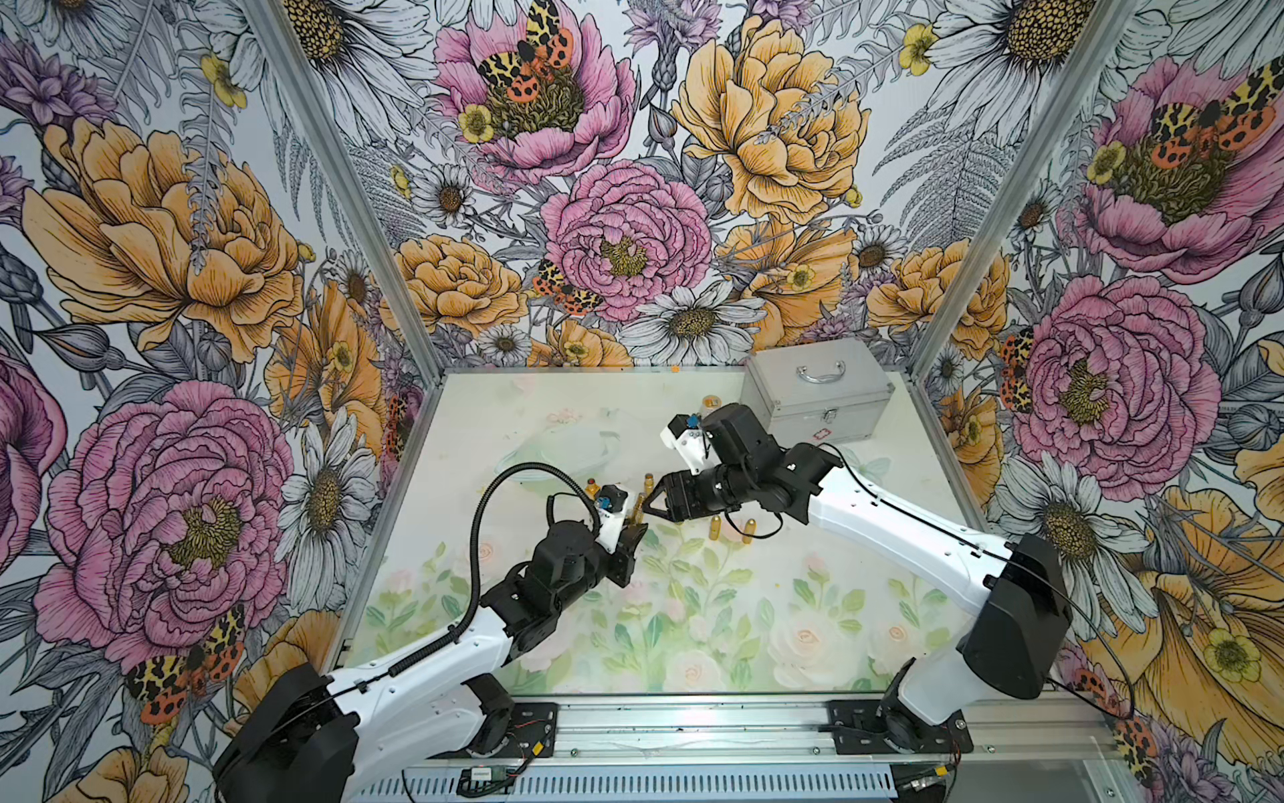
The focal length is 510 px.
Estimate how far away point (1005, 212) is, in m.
0.951
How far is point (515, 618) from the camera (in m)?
0.597
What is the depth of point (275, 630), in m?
0.753
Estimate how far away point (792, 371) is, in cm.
101.9
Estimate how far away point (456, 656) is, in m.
0.527
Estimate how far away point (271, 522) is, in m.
0.749
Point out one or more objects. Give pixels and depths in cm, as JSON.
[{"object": "silver metal case", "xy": [843, 386], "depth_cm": 100.4}, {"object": "aluminium base rail", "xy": [698, 751], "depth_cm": 76.8}]
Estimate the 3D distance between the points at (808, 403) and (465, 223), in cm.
75.2
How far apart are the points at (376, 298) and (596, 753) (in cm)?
92.5
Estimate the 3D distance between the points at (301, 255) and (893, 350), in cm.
123.3
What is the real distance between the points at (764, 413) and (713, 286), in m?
0.304
